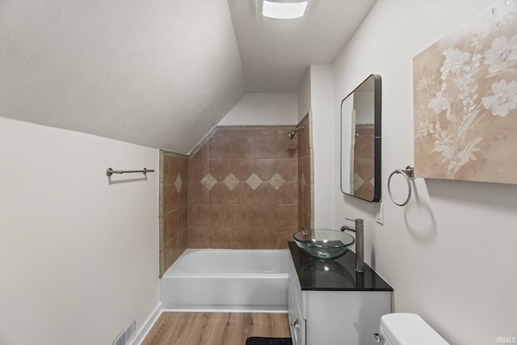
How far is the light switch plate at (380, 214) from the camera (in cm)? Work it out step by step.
Edge pixels: (380, 202), (380, 225)
True size ~ 14.0 cm
Apparent size = 225 - 202 = 23 px
Focal length ~ 240 px
Depth = focal length * true size / apparent size = 240 * 14.0 / 23 = 146.1 cm
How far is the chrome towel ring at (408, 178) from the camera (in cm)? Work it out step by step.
Edge pixels: (407, 166), (402, 206)
True size ~ 19.6 cm
Apparent size = sqrt((407 - 402)**2 + (206 - 166)**2) = 40 px
Depth = focal length * true size / apparent size = 240 * 19.6 / 40 = 117.6 cm
